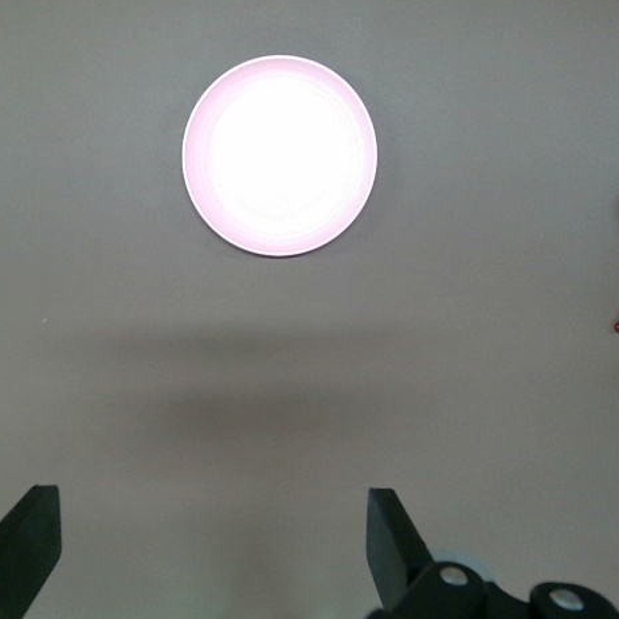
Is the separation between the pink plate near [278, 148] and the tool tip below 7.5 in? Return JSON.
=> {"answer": false}
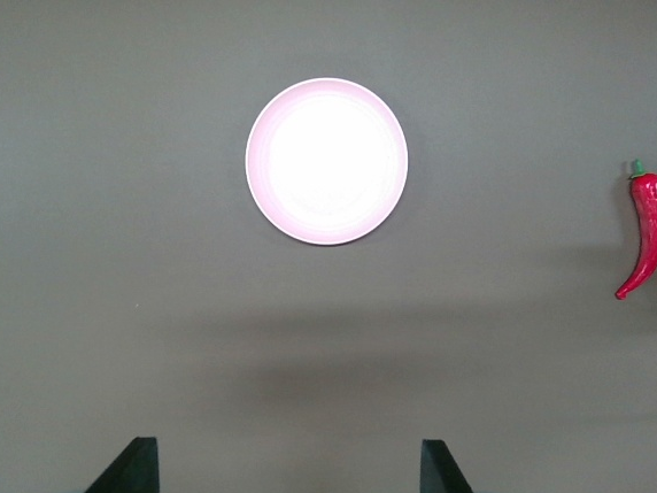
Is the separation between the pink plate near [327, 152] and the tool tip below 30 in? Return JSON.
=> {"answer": true}
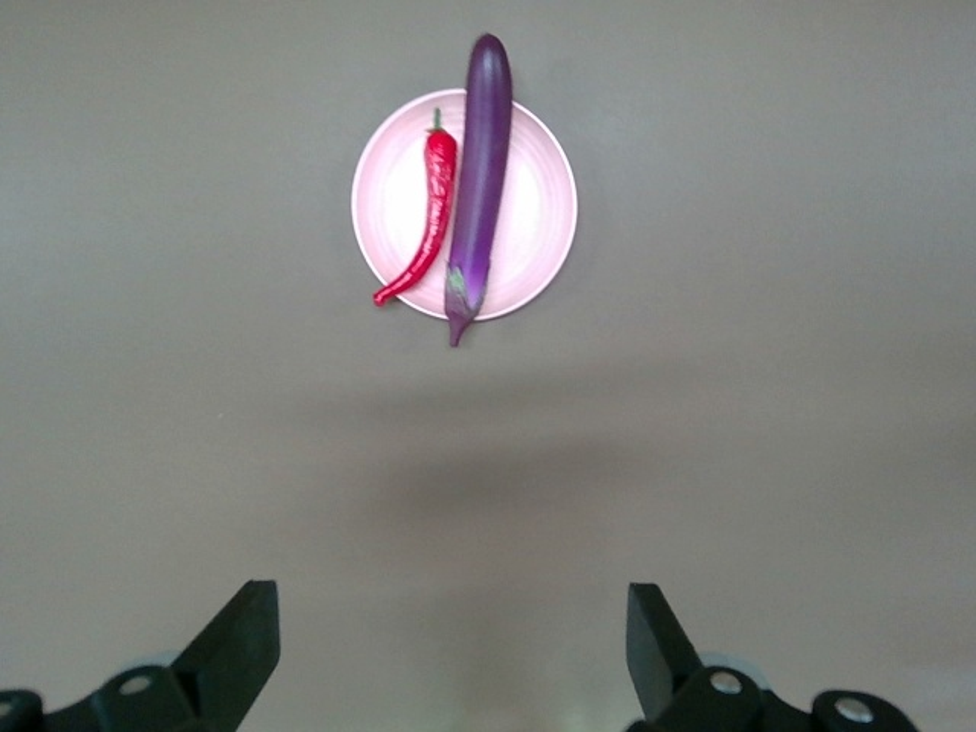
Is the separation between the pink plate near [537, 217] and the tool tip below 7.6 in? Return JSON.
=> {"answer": false}
